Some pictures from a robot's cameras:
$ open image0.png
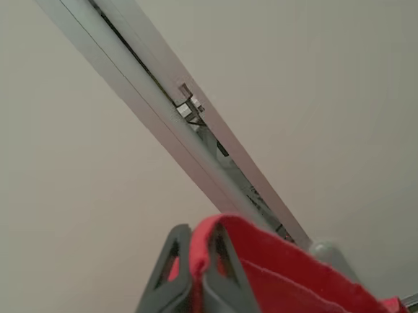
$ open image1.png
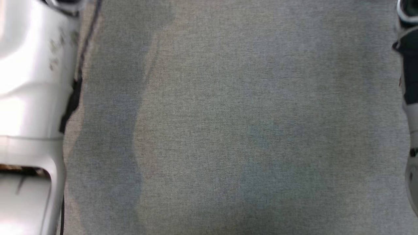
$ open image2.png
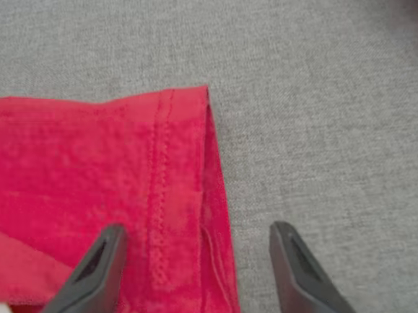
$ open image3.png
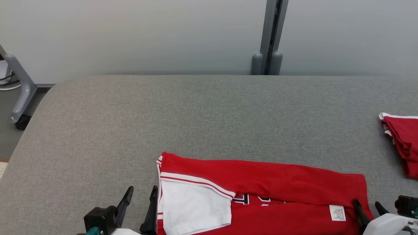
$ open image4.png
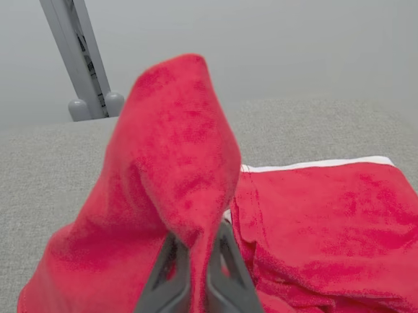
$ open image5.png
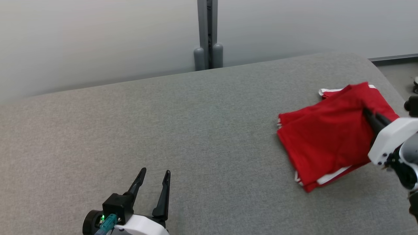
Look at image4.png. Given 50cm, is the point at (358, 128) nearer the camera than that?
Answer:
Yes
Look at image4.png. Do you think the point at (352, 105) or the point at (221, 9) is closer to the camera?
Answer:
point at (352, 105)
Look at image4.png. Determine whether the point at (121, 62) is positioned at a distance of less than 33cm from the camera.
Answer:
No
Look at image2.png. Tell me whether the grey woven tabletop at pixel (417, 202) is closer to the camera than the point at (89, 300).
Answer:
No
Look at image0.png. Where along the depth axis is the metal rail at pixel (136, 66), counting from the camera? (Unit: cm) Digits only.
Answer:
33.2
